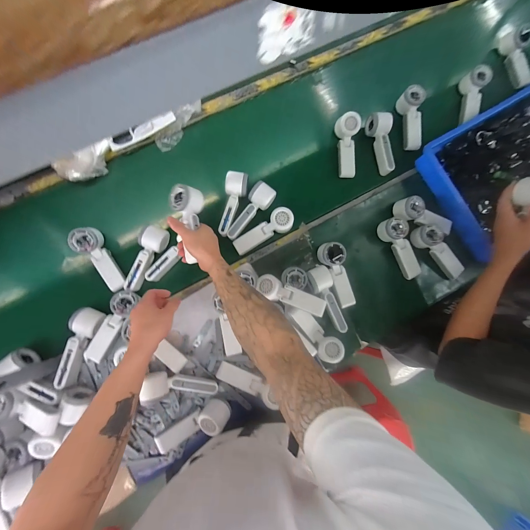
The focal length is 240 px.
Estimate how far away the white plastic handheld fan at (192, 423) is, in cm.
53.1
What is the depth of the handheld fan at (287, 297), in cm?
56.6
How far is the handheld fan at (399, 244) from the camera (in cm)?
64.1
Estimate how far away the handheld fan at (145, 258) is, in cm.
58.1
